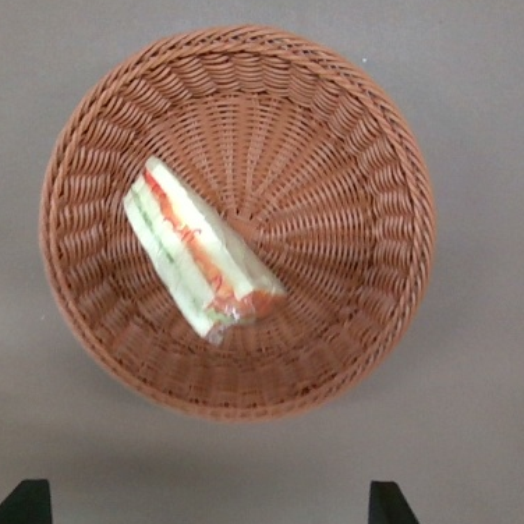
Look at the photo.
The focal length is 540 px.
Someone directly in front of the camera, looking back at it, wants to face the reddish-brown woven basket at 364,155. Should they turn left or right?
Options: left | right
left
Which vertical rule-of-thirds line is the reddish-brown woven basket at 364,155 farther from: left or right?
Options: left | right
left
